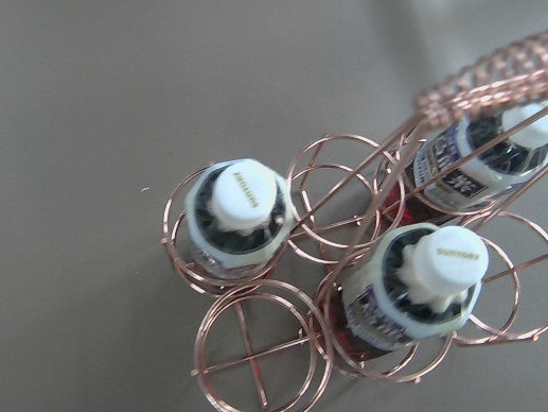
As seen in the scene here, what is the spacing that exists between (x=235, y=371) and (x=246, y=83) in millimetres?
276

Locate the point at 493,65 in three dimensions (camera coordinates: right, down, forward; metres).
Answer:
(0.089, -0.057, 0.203)

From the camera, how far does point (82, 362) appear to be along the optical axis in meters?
0.403

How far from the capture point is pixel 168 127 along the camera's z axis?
47.4 cm

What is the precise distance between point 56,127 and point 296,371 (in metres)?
0.313

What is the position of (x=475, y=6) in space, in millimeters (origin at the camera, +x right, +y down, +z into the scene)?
(229, -226, 566)

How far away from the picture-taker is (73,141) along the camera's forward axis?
1.501 ft

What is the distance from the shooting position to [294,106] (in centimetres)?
49.8

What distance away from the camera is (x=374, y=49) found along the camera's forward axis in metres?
0.531

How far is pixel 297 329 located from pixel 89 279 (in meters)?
0.185

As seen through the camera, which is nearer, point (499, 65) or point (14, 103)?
point (499, 65)

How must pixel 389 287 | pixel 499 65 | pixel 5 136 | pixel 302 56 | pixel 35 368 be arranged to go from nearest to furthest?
pixel 499 65 < pixel 389 287 < pixel 35 368 < pixel 5 136 < pixel 302 56

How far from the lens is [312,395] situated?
1.376 ft

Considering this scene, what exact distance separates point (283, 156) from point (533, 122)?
0.222 metres

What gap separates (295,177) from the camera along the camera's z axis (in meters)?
0.466

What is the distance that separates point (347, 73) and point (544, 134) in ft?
0.768

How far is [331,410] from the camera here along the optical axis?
418 mm

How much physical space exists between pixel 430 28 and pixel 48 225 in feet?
1.467

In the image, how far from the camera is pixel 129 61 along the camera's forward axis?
0.490 meters

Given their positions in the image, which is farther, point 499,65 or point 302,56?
point 302,56

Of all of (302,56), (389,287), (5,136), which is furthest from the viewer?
(302,56)

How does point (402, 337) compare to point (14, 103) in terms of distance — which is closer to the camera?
point (402, 337)

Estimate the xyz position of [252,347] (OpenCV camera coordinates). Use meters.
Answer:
(-0.018, 0.121, 0.424)
